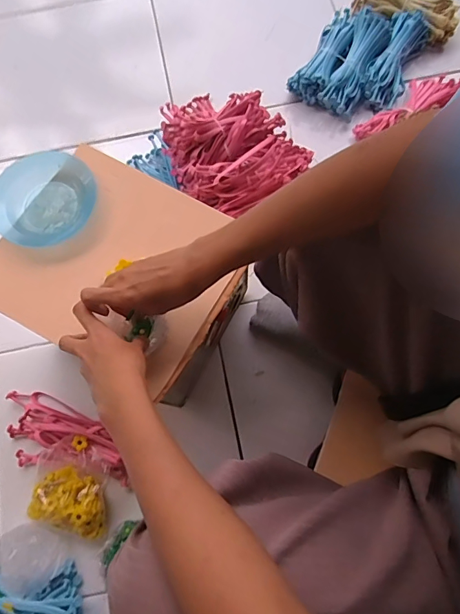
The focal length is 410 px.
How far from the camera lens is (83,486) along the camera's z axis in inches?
24.00

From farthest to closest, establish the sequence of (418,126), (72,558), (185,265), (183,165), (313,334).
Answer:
(183,165)
(72,558)
(313,334)
(185,265)
(418,126)

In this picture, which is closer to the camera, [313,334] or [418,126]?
[418,126]

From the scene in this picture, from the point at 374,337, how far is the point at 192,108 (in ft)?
1.882

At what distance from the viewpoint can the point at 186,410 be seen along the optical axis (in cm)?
67.4

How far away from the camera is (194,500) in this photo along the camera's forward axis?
0.278 m

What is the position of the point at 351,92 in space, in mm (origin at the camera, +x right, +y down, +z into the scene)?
(230, -406, 783)

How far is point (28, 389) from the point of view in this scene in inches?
27.12

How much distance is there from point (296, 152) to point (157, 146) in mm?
270

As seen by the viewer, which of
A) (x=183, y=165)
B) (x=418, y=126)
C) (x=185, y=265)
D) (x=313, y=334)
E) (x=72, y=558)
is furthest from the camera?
(x=183, y=165)

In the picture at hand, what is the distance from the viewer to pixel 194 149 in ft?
2.326

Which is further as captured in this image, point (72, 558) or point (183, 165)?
point (183, 165)

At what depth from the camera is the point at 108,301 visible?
1.318ft

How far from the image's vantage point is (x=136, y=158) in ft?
2.574

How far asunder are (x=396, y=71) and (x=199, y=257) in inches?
27.12

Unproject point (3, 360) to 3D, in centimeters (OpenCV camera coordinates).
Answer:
(-39.3, 9.3, 70.6)

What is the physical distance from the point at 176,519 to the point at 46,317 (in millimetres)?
306

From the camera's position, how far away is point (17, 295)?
1.580 ft

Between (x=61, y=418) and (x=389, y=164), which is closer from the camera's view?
(x=389, y=164)

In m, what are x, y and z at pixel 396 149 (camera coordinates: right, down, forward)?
(0.112, -0.107, 0.281)

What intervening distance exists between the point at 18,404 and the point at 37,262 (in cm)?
30.8

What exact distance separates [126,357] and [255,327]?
14.31 inches

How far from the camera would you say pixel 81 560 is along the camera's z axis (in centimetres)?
62.0
